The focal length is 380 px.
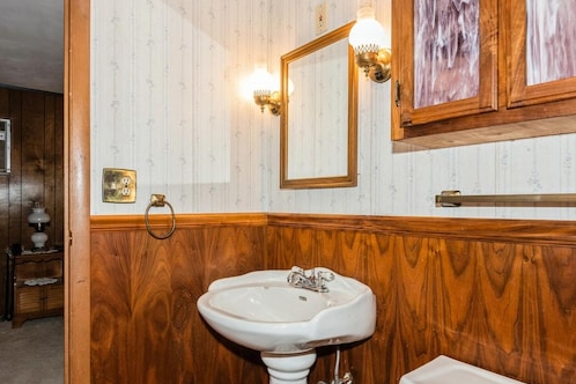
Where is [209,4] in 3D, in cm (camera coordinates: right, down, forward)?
(-34, -82, 169)

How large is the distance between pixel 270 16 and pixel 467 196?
132cm

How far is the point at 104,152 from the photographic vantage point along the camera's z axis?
4.44 feet

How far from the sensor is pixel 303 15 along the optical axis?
5.76 ft

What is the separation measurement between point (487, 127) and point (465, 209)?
12.9 inches

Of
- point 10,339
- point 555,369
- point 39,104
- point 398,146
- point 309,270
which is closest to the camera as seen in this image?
point 555,369

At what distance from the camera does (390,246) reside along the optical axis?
1.37 m

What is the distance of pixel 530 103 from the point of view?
85cm

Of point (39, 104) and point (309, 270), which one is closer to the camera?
point (309, 270)

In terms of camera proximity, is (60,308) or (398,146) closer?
(398,146)

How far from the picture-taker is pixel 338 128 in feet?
5.19

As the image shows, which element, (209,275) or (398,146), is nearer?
(398,146)

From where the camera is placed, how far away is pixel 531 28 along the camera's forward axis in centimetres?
86

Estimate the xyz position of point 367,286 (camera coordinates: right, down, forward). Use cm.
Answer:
(29, 35, 140)

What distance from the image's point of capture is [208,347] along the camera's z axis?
5.26ft

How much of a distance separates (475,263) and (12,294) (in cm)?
405

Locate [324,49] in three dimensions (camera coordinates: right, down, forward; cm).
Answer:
(15, -60, 164)

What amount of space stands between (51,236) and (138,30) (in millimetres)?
3275

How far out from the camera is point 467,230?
46.1 inches

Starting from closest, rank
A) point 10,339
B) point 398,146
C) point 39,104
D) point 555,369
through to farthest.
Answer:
1. point 555,369
2. point 398,146
3. point 10,339
4. point 39,104

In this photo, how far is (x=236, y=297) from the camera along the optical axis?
4.74ft

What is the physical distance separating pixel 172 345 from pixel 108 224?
21.9 inches

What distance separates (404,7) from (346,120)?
51 centimetres
